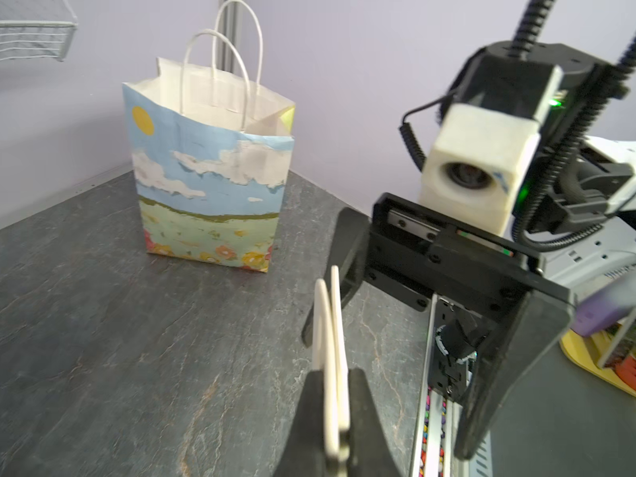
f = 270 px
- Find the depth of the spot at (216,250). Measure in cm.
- About 45.8 centimeters.
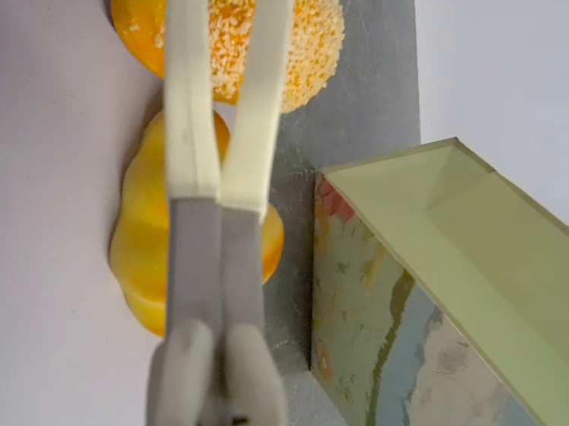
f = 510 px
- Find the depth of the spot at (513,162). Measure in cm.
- About 81.8 centimeters.
